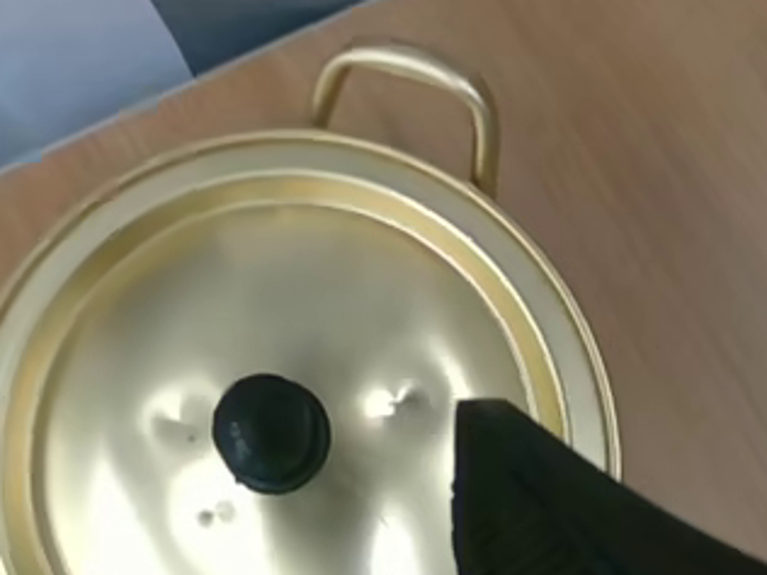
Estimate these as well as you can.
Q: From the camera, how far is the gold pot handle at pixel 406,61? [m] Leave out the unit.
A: 0.246
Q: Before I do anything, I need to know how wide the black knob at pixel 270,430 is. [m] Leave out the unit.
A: 0.029
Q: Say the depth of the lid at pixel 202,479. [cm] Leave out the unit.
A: 23.8
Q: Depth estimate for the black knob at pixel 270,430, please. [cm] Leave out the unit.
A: 21.5
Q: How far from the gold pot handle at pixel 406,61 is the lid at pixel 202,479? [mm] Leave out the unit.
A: 119
